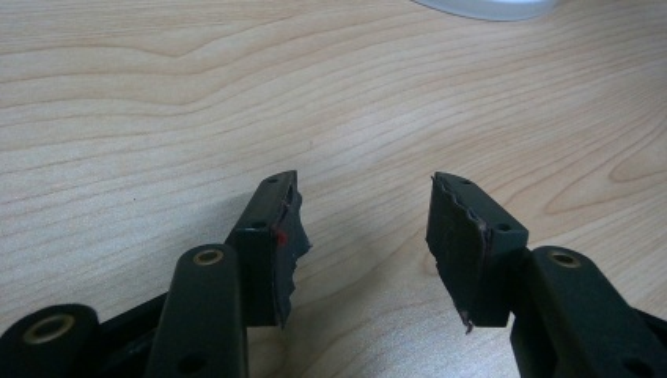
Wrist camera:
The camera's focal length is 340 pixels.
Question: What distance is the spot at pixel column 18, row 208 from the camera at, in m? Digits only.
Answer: 0.101

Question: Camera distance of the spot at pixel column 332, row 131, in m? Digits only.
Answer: 0.140

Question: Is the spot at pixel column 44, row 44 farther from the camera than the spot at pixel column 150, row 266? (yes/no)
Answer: Yes.

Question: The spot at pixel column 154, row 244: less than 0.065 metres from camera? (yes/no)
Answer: No.

